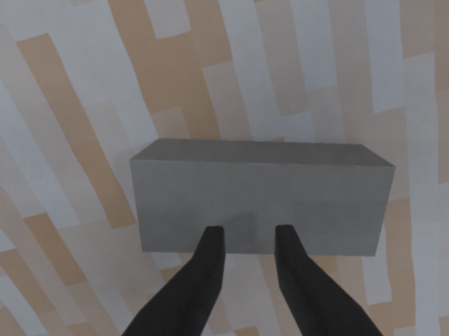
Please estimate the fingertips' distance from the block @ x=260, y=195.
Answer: 0.023 m
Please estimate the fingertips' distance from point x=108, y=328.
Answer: 0.166 m
